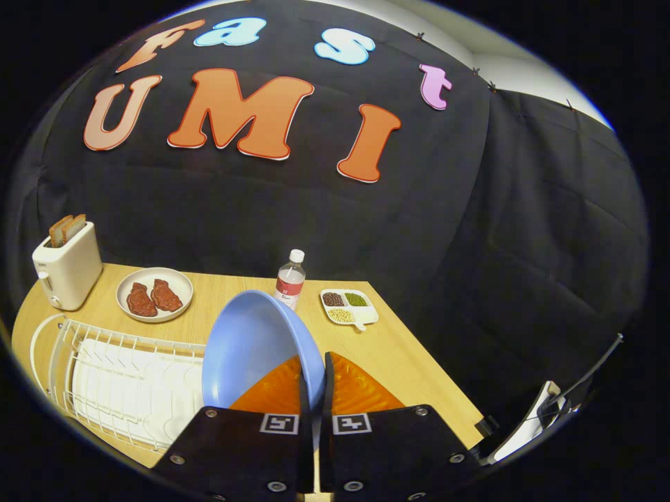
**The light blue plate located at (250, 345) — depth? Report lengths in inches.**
7.6

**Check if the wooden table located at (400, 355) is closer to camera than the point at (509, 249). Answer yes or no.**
Yes

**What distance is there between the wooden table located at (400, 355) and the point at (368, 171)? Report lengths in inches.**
22.8

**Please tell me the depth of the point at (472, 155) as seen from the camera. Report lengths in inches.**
29.5

